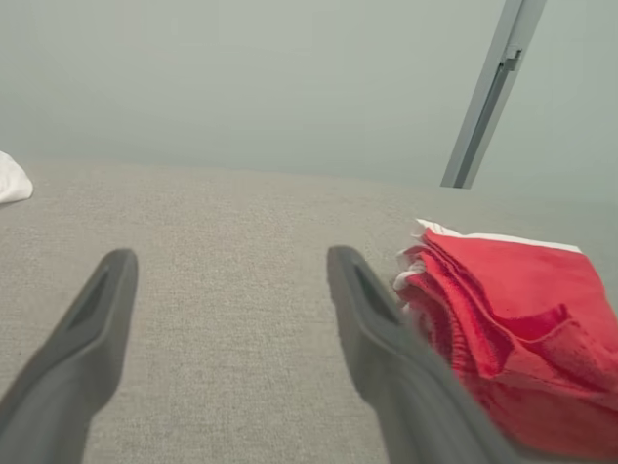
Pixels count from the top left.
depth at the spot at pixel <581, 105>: 36.2 inches
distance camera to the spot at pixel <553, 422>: 9.5 inches
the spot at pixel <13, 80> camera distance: 25.9 inches
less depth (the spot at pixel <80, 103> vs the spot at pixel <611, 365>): The spot at pixel <611, 365>
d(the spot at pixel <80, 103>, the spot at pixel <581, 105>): 34.0 inches
